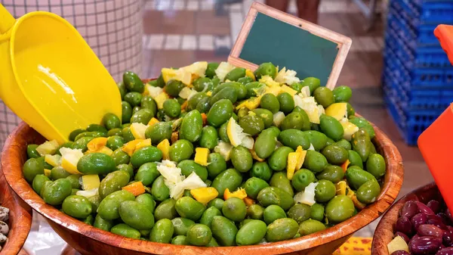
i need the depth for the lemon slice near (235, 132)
699 millimetres
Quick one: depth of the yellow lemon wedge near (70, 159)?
698 millimetres
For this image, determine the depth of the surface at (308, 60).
819 millimetres
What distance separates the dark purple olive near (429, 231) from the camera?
643 millimetres
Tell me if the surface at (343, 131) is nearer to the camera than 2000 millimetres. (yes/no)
yes
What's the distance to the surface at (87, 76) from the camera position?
817 millimetres
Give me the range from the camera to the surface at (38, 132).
768 millimetres
